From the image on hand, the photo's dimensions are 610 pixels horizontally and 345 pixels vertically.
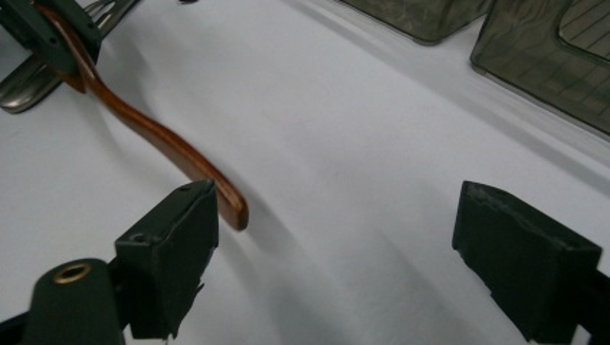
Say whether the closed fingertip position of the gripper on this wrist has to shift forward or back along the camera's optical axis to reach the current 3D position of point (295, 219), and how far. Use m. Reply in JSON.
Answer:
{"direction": "forward", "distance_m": 0.020}

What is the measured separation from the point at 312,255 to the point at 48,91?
0.202m

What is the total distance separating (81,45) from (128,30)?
0.083 m

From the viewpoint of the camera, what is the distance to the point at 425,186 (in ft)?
0.449

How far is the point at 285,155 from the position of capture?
0.506 feet

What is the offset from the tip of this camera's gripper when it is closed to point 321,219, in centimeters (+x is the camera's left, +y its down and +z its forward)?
(0.2, 1.3, 1.9)

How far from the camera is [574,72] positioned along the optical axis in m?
0.141

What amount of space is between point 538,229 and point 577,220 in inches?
3.25

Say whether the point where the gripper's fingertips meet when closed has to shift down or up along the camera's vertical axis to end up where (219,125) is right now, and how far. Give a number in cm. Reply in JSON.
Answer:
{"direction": "up", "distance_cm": 3.2}

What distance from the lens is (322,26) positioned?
222 mm

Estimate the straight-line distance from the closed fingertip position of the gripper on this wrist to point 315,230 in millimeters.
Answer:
24

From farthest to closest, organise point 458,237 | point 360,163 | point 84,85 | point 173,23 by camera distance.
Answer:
point 173,23 > point 84,85 > point 360,163 > point 458,237

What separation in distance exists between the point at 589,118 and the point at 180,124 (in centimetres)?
20.6

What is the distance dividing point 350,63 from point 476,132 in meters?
0.085

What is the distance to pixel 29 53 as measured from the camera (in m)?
0.227

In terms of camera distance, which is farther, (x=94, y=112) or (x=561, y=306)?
(x=94, y=112)

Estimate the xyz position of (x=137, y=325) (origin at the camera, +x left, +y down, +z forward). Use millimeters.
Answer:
(33, 30, 61)

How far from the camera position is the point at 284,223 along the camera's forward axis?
0.132 metres

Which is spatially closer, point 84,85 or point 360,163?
point 360,163

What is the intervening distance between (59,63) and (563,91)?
0.845 ft

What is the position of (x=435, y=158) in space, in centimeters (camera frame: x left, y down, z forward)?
(-6.1, -0.6, 14.5)

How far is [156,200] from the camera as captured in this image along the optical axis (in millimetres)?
143

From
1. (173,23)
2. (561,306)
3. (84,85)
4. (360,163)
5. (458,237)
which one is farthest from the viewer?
(173,23)

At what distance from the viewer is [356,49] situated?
0.202 metres

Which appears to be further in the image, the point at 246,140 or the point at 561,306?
the point at 246,140

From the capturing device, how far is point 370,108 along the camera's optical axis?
0.169 m

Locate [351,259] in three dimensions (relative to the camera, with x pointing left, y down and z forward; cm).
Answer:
(-1.8, 3.3, 12.0)
